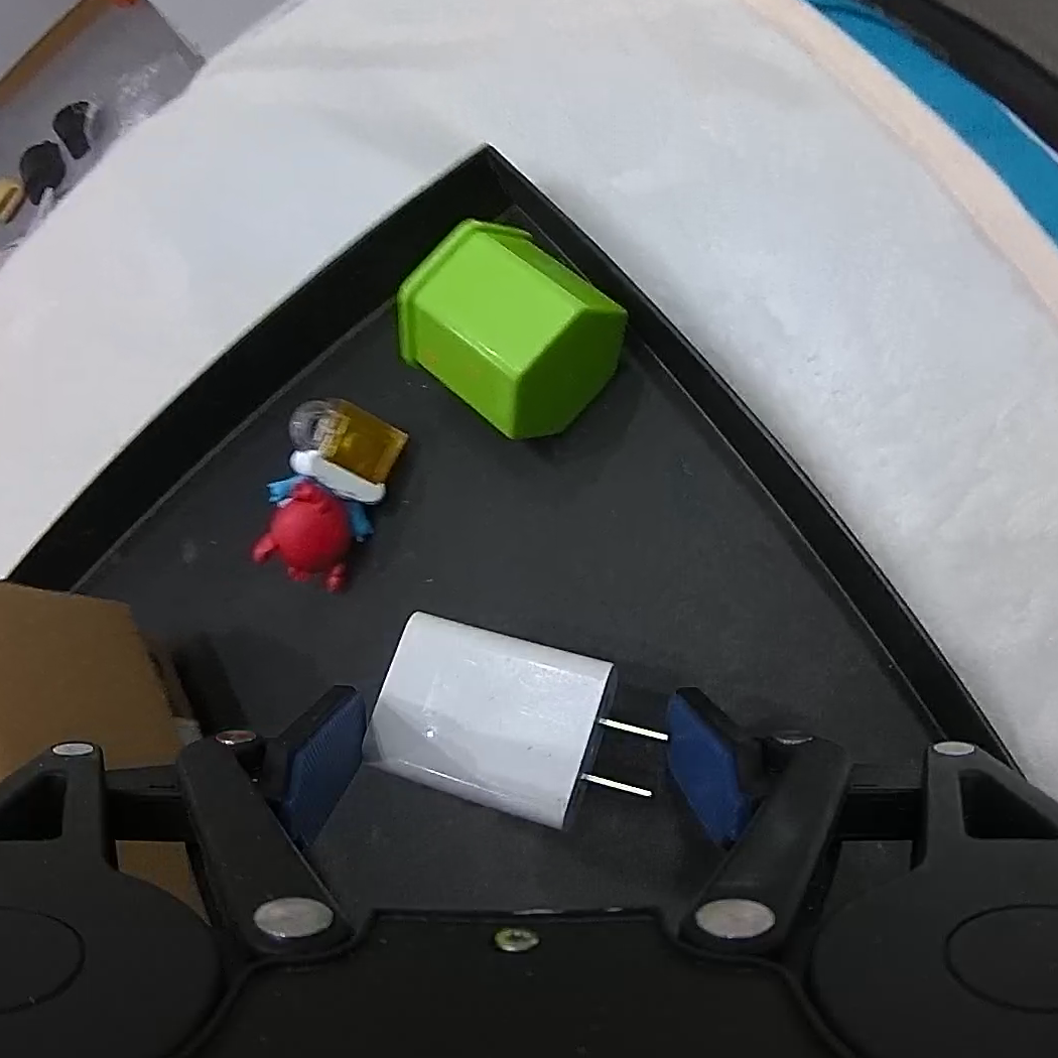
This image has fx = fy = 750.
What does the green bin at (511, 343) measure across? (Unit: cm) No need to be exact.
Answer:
7 cm
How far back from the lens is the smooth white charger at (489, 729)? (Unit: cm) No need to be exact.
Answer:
13 cm
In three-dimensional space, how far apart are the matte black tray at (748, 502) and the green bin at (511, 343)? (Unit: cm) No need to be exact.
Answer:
8 cm
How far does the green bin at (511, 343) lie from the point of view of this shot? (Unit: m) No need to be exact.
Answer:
0.20 m
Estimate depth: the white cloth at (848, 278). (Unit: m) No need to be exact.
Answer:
0.21 m
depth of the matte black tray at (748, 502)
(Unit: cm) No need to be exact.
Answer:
20 cm
